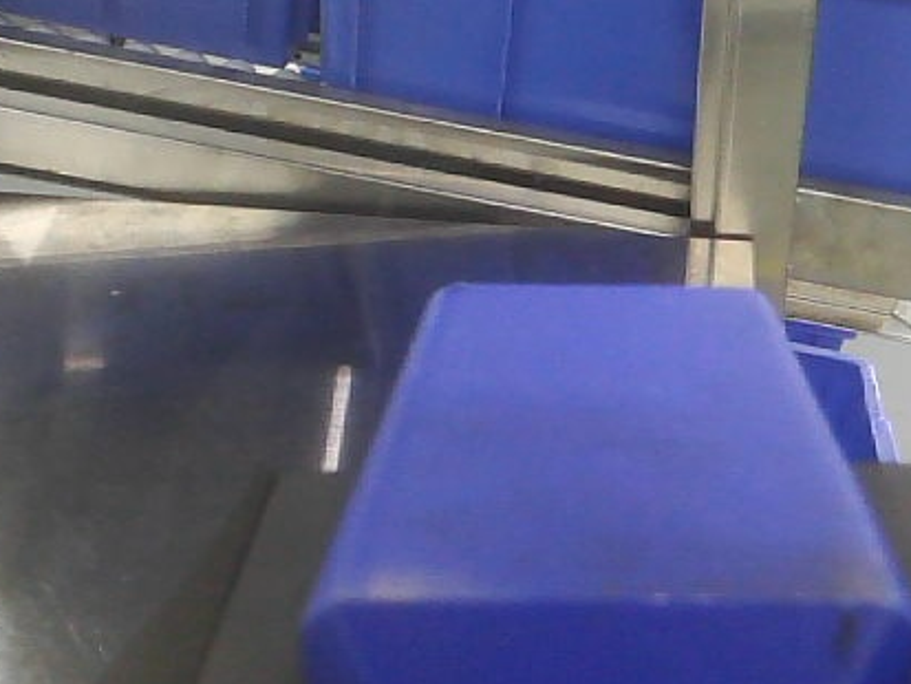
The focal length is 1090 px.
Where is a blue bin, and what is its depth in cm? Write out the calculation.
Pixel: (609, 588)
Edges: (334, 548), (887, 548)
Apparent size = 887 − 334 = 553 px
True size ≈ 3.8 cm
Depth = focal length × true size ÷ apparent size = 1090 × 3.8 ÷ 553 = 7.5 cm
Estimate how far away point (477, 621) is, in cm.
7.0
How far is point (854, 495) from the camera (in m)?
0.082
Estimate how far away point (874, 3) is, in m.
0.667
